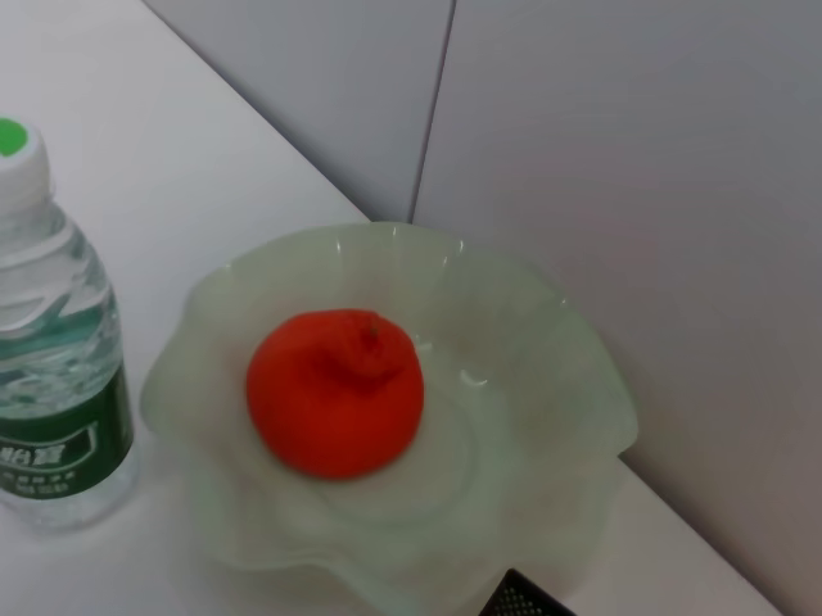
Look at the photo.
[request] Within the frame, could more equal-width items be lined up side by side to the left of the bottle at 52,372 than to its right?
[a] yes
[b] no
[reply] [b]
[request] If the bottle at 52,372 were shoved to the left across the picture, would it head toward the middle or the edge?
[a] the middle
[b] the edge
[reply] [b]
